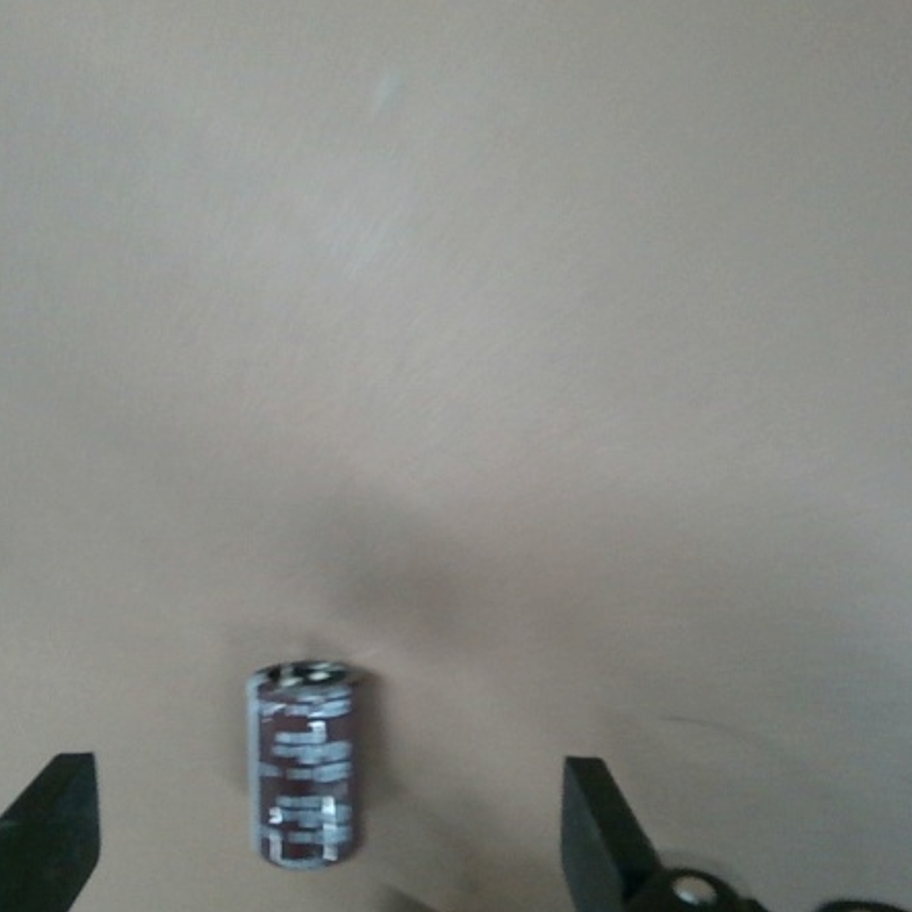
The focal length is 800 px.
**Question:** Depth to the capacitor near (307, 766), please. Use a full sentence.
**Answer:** In camera coordinates, the capacitor near (307, 766) has a depth of 20 centimeters.

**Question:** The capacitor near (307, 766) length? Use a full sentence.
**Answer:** Measured along its longest side, the capacitor near (307, 766) is about 5 centimeters.

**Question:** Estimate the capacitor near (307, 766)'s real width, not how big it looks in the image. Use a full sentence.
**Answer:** In reality, the capacitor near (307, 766) is 3 centimeters wide.

